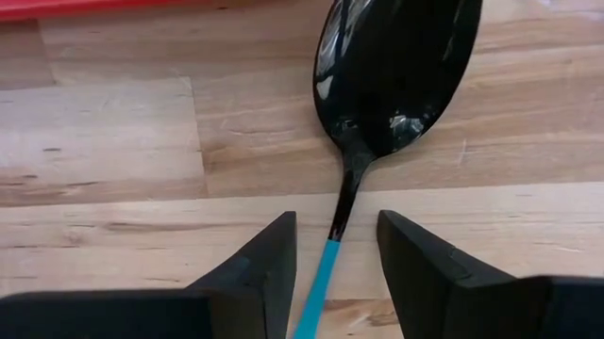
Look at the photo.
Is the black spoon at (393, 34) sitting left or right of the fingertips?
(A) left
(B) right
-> B
